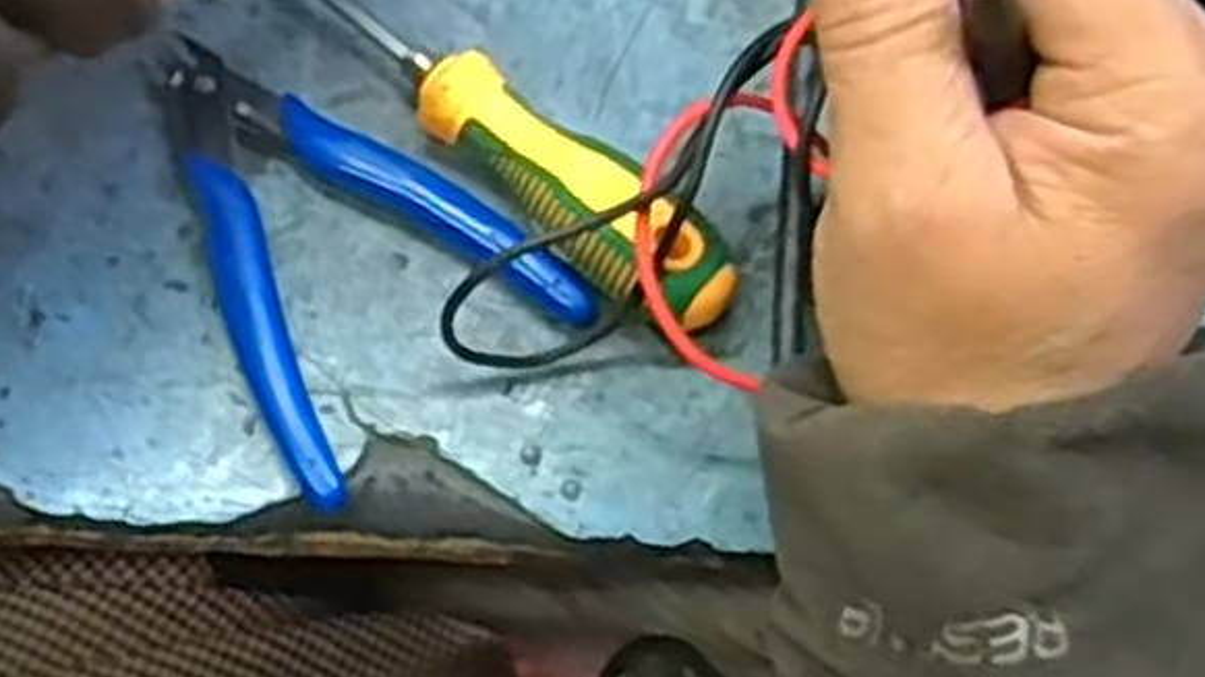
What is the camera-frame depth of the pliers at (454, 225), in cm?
38.8
